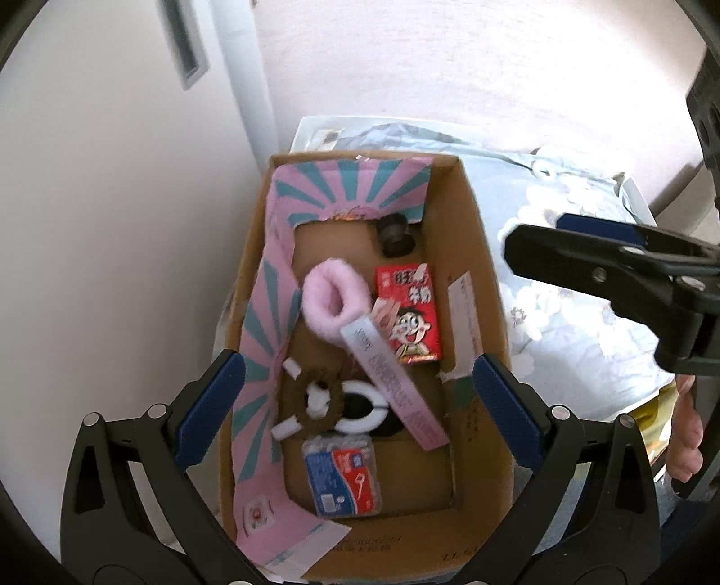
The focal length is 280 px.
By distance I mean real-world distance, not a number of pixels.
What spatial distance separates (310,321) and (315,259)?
76 mm

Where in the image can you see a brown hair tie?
(320, 398)

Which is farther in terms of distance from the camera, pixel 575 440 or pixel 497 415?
pixel 497 415

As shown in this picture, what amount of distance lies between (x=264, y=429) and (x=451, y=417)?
0.16 m

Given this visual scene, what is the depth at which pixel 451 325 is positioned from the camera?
232 mm

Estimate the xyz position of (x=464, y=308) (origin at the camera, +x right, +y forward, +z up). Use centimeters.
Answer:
(8.4, 21.0, -1.0)

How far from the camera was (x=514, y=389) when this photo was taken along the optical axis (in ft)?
0.26

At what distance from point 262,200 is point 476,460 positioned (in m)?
0.28

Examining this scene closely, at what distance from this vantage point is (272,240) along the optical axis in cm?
21.7

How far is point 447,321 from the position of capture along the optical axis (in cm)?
23.8

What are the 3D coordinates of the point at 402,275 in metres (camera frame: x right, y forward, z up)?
(0.042, 0.262, 0.020)

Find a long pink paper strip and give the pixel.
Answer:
(392, 374)

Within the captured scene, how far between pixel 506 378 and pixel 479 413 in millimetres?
120

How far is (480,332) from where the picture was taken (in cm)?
18.6

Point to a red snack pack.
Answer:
[410,311]

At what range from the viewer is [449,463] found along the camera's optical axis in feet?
0.72

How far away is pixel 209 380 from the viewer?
0.271ft

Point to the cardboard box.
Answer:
[482,279]

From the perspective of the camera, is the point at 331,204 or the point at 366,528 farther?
the point at 331,204

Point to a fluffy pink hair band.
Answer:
(331, 302)

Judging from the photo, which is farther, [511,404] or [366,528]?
[366,528]

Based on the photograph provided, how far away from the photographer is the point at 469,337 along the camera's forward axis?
201 mm
